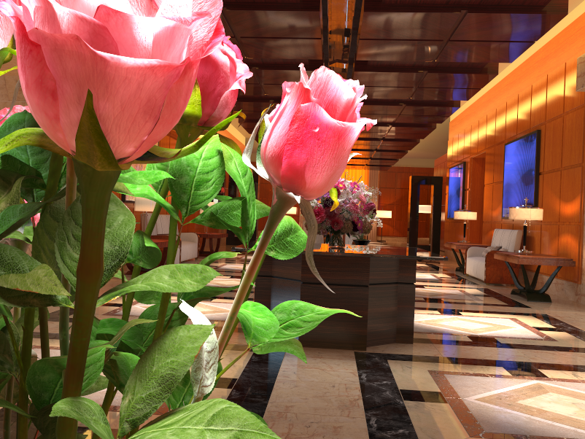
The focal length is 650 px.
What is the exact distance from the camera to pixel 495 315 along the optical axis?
23.8 ft

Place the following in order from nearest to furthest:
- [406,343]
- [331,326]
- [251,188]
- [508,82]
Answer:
1. [251,188]
2. [331,326]
3. [406,343]
4. [508,82]

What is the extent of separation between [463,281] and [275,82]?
15.5 ft

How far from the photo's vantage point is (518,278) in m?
11.7

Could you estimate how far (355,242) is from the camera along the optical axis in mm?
11323

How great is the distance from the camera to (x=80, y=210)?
28cm

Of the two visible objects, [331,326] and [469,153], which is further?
[469,153]

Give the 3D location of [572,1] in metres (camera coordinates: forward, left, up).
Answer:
(9.16, -3.91, 3.06)

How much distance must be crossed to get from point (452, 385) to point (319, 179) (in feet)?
13.1

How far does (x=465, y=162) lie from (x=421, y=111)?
3655mm

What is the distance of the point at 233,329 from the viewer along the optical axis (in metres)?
0.39

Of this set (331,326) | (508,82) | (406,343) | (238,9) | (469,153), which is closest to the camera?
(331,326)

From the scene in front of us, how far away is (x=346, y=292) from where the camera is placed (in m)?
4.94

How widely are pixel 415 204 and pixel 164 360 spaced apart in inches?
826

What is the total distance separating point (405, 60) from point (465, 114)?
27.0ft

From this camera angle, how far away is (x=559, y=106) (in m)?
9.83

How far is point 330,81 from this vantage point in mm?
282

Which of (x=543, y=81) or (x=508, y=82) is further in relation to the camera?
(x=508, y=82)

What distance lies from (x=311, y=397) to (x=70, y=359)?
3.49m

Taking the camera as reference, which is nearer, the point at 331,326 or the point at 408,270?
the point at 331,326

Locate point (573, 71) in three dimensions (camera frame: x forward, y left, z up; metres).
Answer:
(9.28, -3.98, 2.09)

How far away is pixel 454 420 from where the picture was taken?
130 inches

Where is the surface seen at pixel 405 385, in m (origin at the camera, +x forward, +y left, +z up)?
(3.95, -0.69, -1.01)
